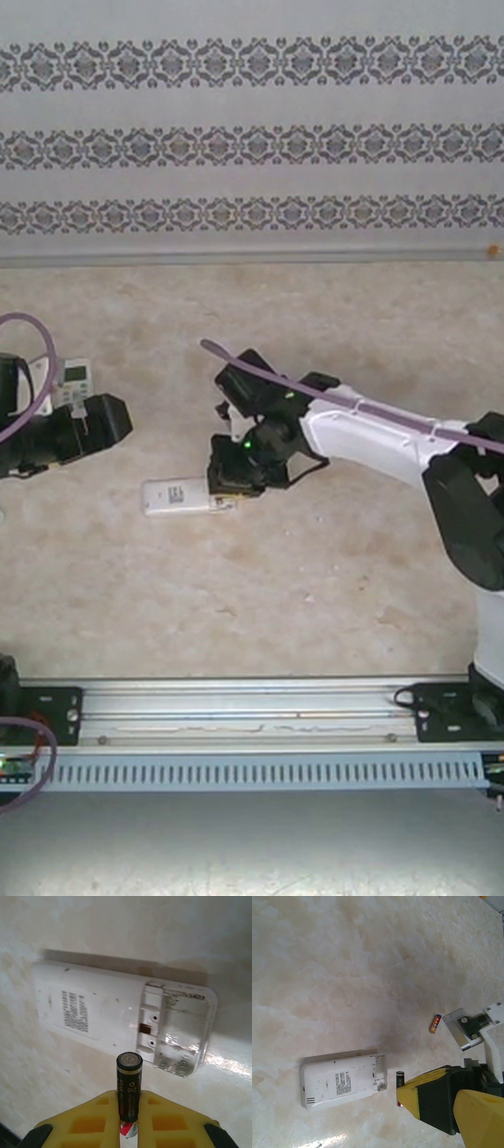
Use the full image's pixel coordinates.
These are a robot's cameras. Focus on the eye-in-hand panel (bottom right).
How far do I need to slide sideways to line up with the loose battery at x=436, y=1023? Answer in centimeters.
right: 15.9
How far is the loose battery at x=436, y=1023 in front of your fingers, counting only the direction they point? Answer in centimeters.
28.1
